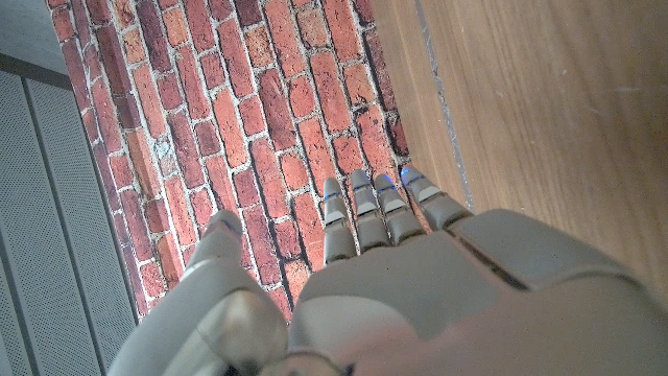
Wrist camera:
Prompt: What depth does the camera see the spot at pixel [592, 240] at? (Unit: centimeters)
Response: about 12.5 cm

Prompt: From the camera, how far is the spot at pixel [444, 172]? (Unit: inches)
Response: about 13.0 in

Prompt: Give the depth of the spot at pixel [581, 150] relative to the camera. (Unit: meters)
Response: about 0.118 m

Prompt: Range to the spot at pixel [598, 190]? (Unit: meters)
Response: about 0.115 m

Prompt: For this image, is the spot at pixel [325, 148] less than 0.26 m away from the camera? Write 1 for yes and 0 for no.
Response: 0

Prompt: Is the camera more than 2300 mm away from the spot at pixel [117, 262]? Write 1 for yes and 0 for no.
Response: 0

